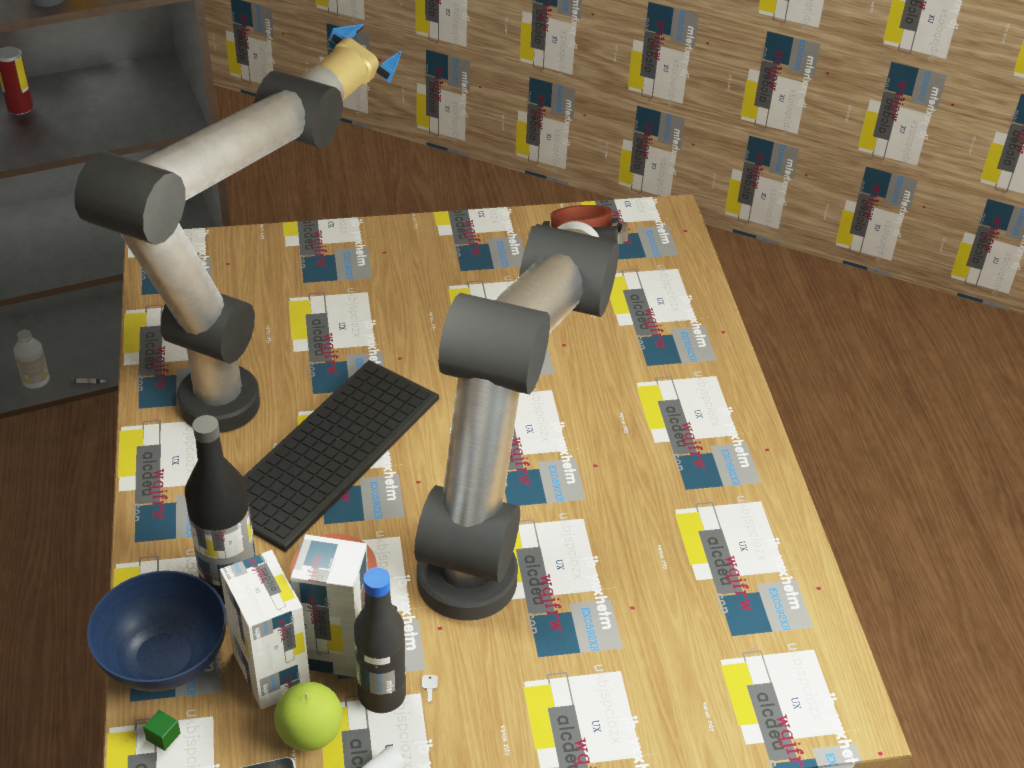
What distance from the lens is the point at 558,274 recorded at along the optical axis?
1.930m

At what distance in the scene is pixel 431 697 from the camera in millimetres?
1889

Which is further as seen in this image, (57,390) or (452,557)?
(57,390)

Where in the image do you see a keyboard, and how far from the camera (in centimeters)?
(331, 451), 216.2 centimeters

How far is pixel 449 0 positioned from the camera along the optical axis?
385.7 centimetres

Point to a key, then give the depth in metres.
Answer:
(429,685), 1.901 metres

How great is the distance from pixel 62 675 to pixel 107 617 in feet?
3.631

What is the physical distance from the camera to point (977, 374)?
361.6cm

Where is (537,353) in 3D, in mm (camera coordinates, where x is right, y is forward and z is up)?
(31, 1826, 37)

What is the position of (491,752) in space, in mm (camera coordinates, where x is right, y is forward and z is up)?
(-25, 1840, -447)

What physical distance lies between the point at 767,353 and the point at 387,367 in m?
1.556

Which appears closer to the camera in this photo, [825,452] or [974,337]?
[825,452]

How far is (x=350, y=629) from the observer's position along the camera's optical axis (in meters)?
1.839

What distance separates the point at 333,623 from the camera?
6.025 ft

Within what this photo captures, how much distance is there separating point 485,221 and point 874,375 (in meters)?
1.393

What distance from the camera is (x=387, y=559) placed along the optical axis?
204.7 centimetres

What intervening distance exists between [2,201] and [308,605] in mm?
1937

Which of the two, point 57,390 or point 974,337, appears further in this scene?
point 974,337

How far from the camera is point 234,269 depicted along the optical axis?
8.084ft
